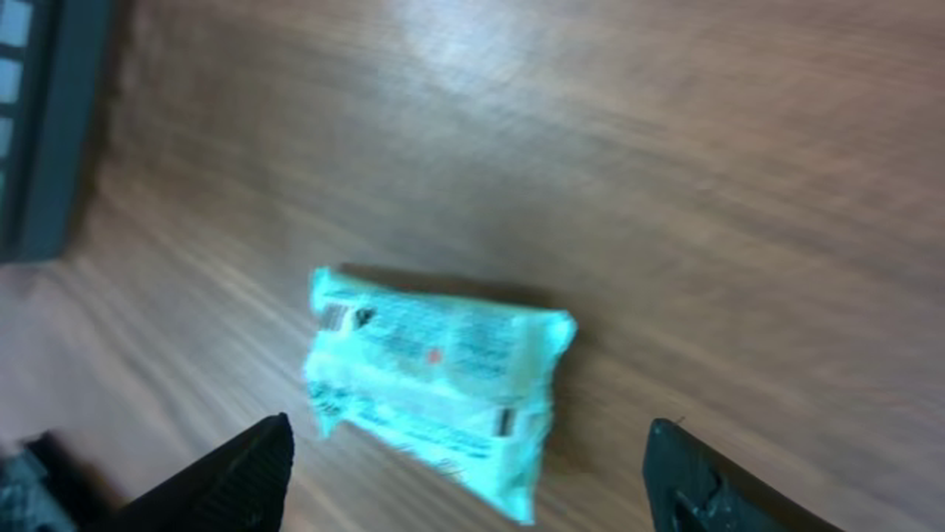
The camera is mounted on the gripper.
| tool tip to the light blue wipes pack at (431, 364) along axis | 3.2 in |
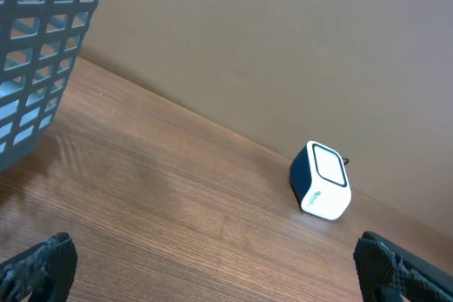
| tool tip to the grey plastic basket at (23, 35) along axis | 5.1 in |
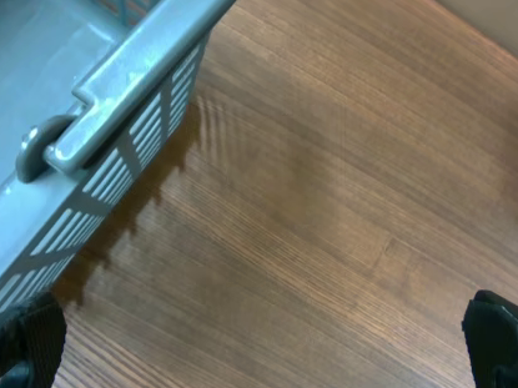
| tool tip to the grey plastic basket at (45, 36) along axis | 12.3 in |
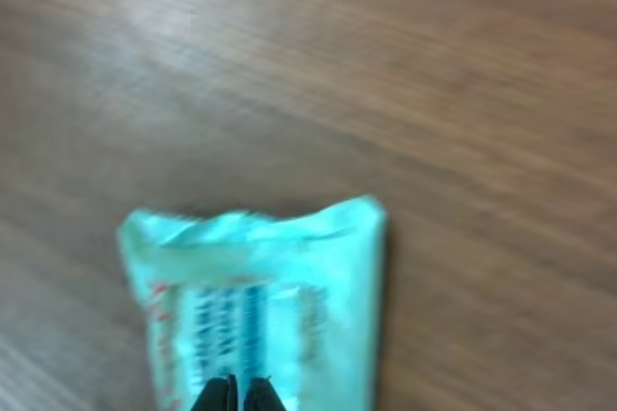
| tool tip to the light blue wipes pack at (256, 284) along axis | 2.8 in |
